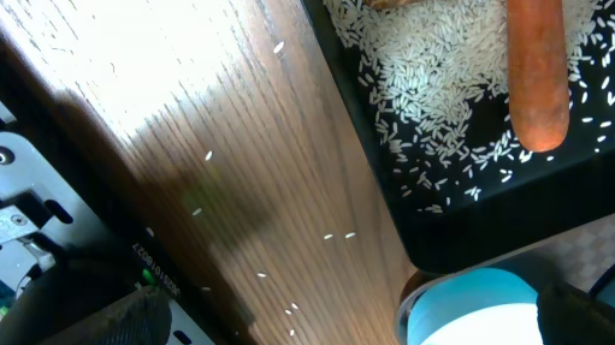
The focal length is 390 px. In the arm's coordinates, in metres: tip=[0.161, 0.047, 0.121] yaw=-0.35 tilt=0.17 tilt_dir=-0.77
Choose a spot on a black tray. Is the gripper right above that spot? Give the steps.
Black tray: at (569, 190)
Spot straight below the gripper: (314, 105)
Error right in the image: about 0.154 m
Error up in the image: about -0.055 m
Image right, in the arm's axes = (cos(yaw), sin(yaw)) = (cos(-0.35), sin(-0.35)) = (0.939, -0.343)
Image up, in the arm's axes = (-sin(yaw), cos(yaw)) = (0.343, 0.939)
Move = error right * image right + error up * image up = 0.154 * (0.939, -0.343) + (-0.055) * (0.343, 0.939) = (0.126, -0.104) m
Goal = tip + move = (0.161, 0.047) + (0.126, -0.104) = (0.287, -0.057) m
Distance to move = sqrt(0.126^2 + (-0.104)^2) = 0.163 m
Lined up (within 0.02 m)? 0.163 >= 0.02, so no
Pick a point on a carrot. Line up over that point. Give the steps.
Carrot: at (534, 5)
Spot straight below the gripper: (314, 105)
Error right in the image: about 0.097 m
Error up in the image: about 0.053 m
Image right, in the arm's axes = (cos(yaw), sin(yaw)) = (cos(-0.35), sin(-0.35)) = (0.939, -0.343)
Image up, in the arm's axes = (-sin(yaw), cos(yaw)) = (0.343, 0.939)
Move = error right * image right + error up * image up = 0.097 * (0.939, -0.343) + 0.053 * (0.343, 0.939) = (0.109, 0.016) m
Goal = tip + move = (0.161, 0.047) + (0.109, 0.016) = (0.270, 0.063) m
Distance to move = sqrt(0.109^2 + 0.016^2) = 0.110 m
Already lined up (within 0.02 m)? 0.110 >= 0.02, so no
